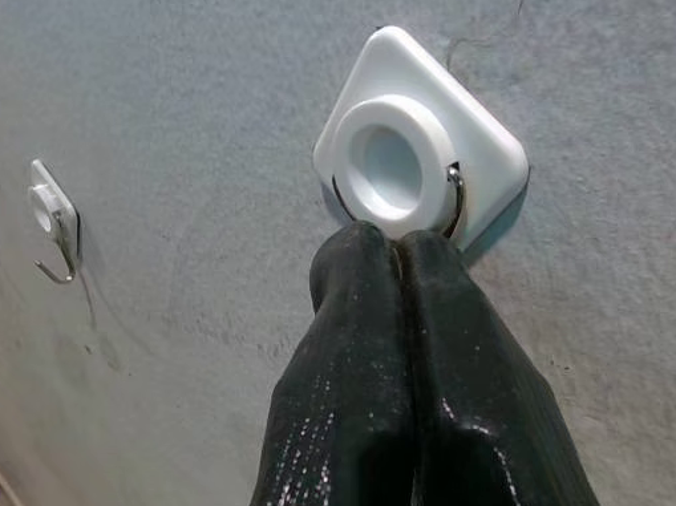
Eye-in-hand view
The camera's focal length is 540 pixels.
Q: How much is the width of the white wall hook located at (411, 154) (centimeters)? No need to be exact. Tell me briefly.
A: Probably around 5 cm.
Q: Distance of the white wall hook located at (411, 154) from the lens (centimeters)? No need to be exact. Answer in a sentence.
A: It's 12 cm away.
